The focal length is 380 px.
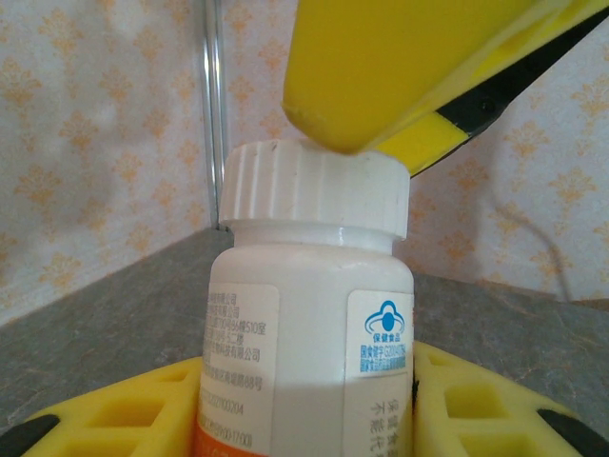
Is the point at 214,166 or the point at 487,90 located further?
the point at 214,166

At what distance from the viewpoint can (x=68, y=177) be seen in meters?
0.52

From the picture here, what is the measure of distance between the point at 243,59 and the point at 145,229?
1.190ft

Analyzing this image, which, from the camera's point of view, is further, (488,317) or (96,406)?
(488,317)

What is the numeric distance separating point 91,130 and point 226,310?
57.1 centimetres

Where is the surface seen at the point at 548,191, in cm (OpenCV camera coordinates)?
(37.6, -5.7, 56.1)

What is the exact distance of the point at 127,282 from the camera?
0.57 metres

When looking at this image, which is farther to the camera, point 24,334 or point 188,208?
point 188,208

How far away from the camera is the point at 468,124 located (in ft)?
0.43

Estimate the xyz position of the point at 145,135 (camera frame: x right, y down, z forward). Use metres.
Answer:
(-0.260, -0.157, 0.626)

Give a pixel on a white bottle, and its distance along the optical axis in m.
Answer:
(304, 324), 0.065 m

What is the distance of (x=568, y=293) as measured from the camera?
0.59 meters

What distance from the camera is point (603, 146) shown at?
0.52m

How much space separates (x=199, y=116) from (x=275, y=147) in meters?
0.72

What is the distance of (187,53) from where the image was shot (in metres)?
0.68

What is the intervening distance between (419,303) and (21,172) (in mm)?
551

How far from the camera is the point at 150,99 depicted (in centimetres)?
62.3

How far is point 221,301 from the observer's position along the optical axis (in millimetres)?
73
